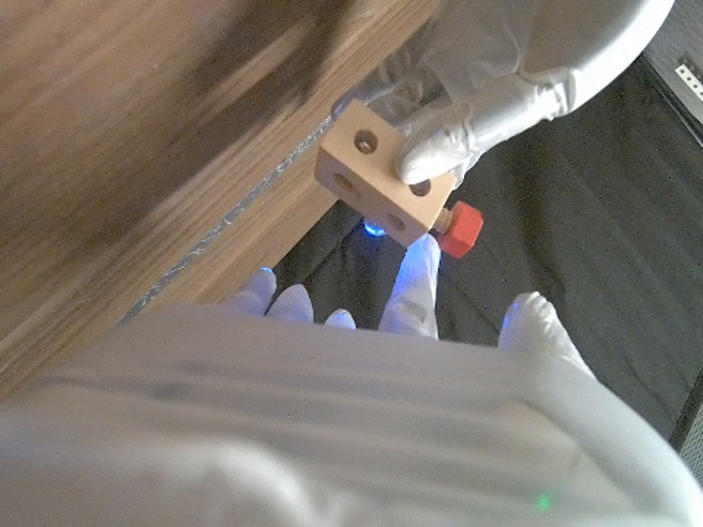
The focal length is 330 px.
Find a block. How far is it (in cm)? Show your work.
Position in the image: (381, 167)
Opposite edges: (326, 132), (435, 216)
Span in the image = √((435 - 326)² + (216 - 132)²) = 138 px
Actual span ≈ 6.3 cm
Depth = focal length · actual span / span in the image = 330 · 6.3 / 138 = 15.1 cm
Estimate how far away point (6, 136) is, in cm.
11.2
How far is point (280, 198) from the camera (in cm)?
35.5
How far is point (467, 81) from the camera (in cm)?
17.8
